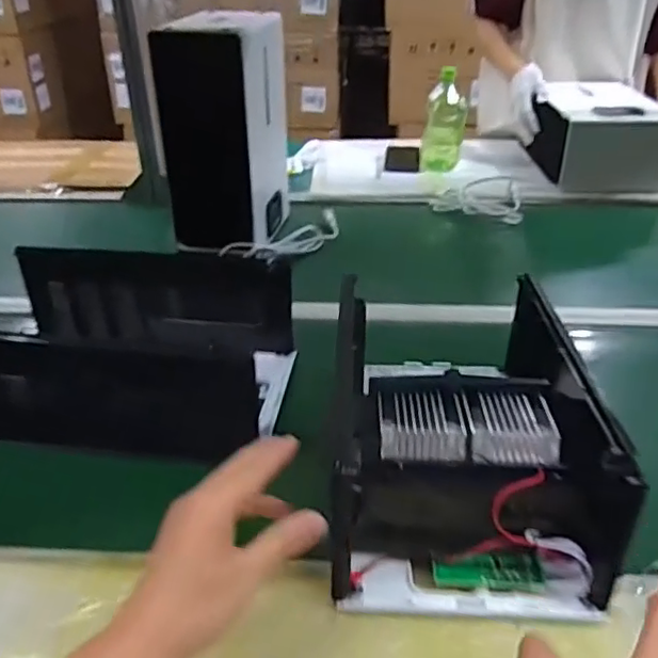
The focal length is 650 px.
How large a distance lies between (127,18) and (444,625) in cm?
102.2

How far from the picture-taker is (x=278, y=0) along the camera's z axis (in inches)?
93.81

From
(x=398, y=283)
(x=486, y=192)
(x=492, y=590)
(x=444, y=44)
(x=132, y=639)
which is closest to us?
(x=132, y=639)

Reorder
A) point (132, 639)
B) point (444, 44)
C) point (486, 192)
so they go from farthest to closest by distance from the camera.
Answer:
point (444, 44) → point (486, 192) → point (132, 639)

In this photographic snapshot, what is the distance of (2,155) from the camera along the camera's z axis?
4.832 ft

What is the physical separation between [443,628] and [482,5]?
1334mm

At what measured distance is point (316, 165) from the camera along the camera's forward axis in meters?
1.399

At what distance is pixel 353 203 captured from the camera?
1.183 m

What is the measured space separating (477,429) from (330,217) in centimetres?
69.8

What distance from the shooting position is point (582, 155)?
1189mm

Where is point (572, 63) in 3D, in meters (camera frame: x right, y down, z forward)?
(0.519, -0.568, 1.404)

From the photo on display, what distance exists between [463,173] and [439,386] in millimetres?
901

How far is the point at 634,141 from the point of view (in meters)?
1.173

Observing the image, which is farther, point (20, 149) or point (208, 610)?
point (20, 149)

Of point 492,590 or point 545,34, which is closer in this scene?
point 492,590

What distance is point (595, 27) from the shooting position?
1.350m

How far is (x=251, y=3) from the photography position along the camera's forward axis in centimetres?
239.5

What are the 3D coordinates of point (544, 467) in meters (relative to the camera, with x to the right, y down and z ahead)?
(0.162, 0.104, 0.492)

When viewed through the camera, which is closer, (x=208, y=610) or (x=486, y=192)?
(x=208, y=610)

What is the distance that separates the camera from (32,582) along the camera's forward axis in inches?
19.95

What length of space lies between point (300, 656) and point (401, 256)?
0.959 m

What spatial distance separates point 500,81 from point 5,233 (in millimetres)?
1204

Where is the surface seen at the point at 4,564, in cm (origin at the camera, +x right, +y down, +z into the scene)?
(-26.8, 19.5, 53.0)
